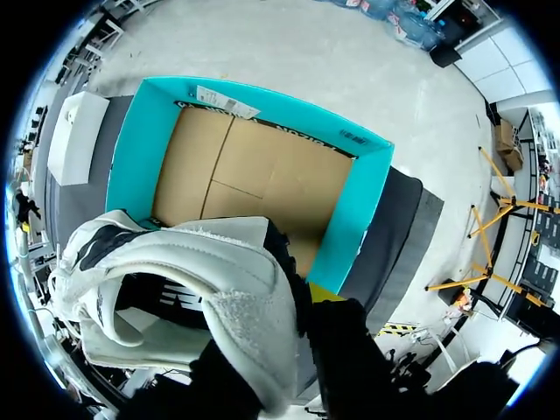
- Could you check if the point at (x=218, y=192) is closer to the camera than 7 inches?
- No
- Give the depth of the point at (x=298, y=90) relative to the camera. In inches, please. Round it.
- 20 inches
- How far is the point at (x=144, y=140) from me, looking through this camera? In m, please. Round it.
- 0.24 meters
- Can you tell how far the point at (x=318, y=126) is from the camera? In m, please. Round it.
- 0.23 meters
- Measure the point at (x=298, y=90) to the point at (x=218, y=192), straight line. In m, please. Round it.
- 0.44 meters
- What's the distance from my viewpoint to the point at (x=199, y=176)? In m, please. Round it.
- 0.34 meters
